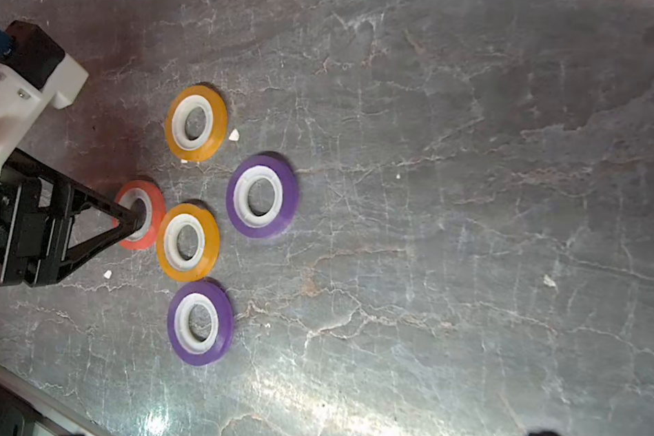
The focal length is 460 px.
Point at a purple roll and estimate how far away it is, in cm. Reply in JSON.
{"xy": [262, 168], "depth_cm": 31.9}
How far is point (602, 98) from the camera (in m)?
0.234
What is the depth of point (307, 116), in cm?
31.4
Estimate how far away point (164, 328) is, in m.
0.354
